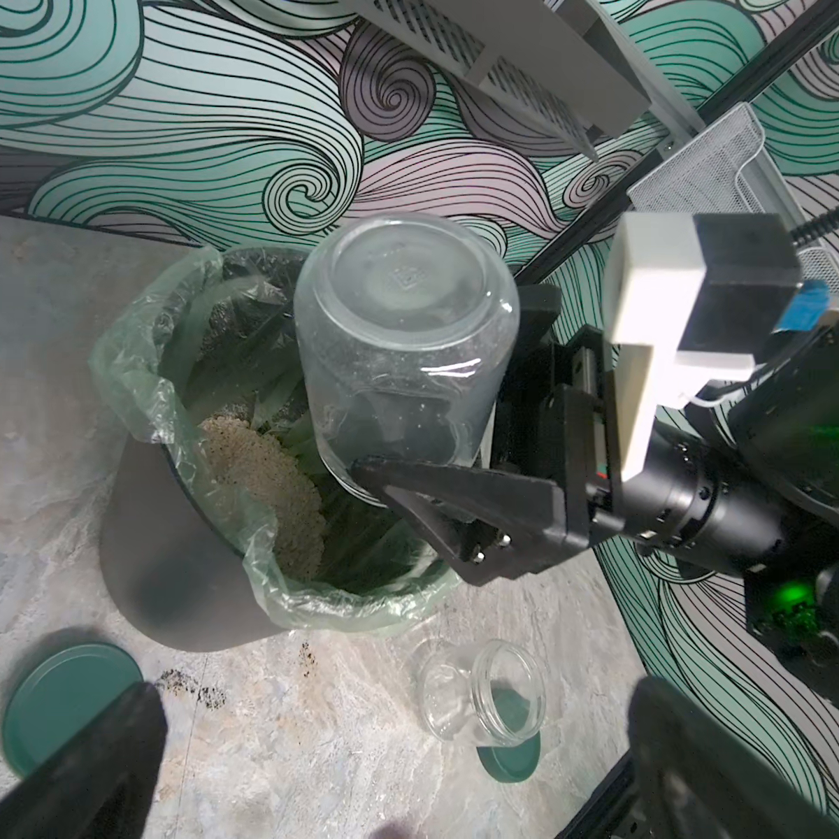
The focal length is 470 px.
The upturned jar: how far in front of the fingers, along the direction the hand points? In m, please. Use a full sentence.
Projected onto the approach axis, the distance from the fingertips to the upturned jar comes to 0.088 meters.
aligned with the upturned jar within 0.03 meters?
no
